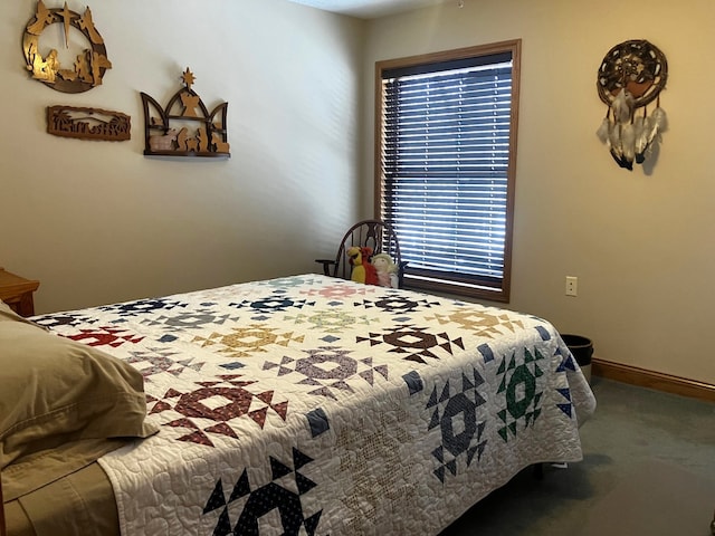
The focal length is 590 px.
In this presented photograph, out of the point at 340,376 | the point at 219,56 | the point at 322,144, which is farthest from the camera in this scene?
the point at 322,144

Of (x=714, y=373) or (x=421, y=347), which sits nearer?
(x=421, y=347)

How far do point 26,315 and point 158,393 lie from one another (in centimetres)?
134

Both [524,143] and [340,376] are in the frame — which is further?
[524,143]

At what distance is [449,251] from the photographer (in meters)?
4.11

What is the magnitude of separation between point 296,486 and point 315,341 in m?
0.63

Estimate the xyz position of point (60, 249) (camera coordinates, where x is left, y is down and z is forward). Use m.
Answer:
(1.47, -0.09, 2.93)

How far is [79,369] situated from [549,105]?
3.02 m

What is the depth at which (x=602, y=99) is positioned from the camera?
3.19 meters

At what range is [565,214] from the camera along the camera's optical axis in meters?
3.44

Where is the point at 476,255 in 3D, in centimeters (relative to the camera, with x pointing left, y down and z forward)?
(-79, -9, 395)

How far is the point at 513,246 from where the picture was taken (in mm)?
3688

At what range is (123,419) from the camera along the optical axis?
1207 millimetres

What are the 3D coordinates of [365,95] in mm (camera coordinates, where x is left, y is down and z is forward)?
(-62, -1275, 4371)

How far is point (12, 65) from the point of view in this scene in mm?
2693

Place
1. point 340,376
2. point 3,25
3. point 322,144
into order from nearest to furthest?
1. point 340,376
2. point 3,25
3. point 322,144

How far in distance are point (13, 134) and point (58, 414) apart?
2.08 meters

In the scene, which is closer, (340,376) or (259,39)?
(340,376)

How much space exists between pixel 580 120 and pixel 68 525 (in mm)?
3148

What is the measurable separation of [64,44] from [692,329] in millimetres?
3434

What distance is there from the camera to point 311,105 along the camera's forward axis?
402 cm

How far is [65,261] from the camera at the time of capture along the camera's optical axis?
2955 mm

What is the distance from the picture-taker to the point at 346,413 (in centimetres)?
148
